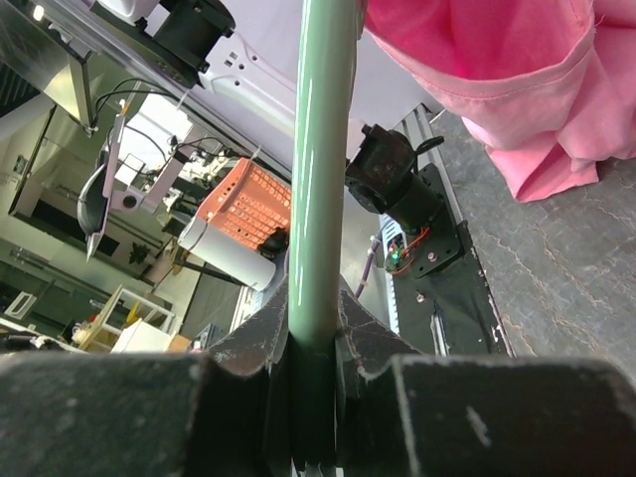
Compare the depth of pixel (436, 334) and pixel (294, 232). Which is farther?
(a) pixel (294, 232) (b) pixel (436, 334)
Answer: (b)
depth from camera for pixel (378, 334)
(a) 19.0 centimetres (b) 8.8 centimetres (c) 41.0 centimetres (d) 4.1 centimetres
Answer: (b)
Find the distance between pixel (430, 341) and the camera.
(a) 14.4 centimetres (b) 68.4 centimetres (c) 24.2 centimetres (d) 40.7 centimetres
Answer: (d)
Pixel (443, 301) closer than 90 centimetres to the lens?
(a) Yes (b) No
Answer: (a)
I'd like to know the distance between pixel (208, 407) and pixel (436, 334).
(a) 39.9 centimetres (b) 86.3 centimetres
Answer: (a)
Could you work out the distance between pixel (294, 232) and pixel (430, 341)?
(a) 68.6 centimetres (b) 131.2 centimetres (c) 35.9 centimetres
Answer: (c)
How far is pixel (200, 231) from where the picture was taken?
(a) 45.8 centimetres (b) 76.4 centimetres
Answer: (b)
